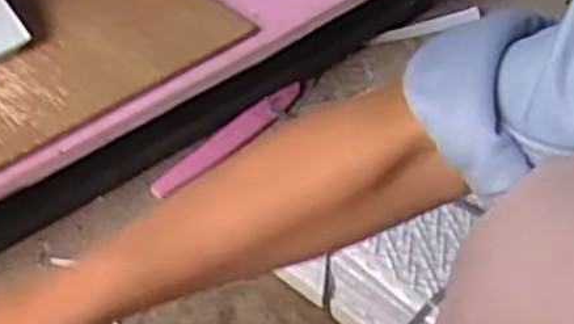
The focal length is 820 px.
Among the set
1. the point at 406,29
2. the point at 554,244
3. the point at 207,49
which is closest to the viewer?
the point at 554,244

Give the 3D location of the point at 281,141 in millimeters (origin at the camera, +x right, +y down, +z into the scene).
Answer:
(-3, -9, 354)

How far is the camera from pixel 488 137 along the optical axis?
1.047 ft

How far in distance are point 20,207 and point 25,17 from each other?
182 millimetres

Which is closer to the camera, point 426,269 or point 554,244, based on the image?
point 554,244

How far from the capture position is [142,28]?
80.5 cm

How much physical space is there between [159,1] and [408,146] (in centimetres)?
53.3

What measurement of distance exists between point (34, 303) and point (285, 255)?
4.36 inches

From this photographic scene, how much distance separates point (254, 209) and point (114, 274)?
6.6cm

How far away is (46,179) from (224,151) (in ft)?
0.654

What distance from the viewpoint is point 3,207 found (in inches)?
26.95

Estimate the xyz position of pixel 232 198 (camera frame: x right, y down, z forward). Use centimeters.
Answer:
(-2.3, 1.6, 35.3)

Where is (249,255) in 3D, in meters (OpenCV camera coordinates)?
(-0.017, 0.041, 0.362)

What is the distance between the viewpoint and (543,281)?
0.247 metres

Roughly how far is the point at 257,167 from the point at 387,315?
0.331m

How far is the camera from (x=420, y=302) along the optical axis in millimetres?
606

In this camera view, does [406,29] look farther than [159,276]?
Yes

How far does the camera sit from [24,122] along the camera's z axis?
67.3 centimetres

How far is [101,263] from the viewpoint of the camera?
343 millimetres

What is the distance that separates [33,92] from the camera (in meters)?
0.701

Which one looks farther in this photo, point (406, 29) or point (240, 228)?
point (406, 29)

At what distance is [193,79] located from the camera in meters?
0.755

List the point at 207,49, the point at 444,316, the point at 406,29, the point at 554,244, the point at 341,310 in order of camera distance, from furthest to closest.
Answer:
the point at 406,29, the point at 207,49, the point at 341,310, the point at 444,316, the point at 554,244
